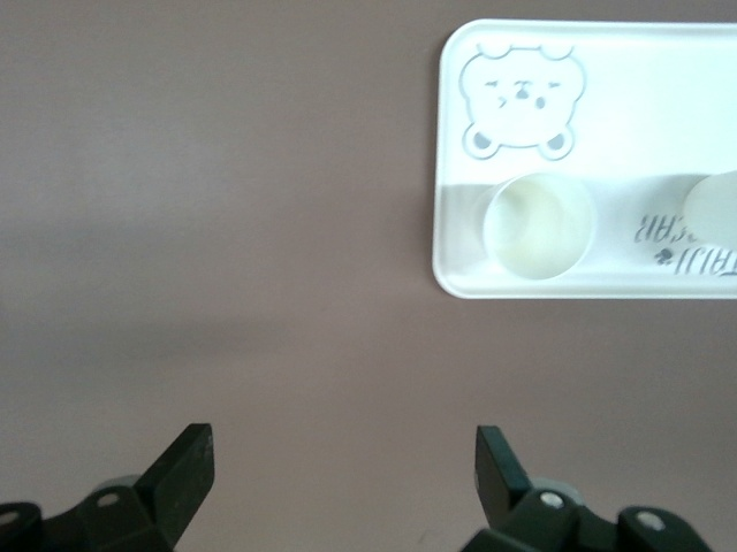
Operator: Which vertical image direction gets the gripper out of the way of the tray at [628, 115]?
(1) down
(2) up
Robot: 1
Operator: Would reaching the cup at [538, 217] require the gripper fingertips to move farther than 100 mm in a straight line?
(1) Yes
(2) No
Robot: 1
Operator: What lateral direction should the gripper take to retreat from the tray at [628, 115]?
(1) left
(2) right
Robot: 1
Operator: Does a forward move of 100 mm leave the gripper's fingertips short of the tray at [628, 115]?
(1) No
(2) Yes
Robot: 2
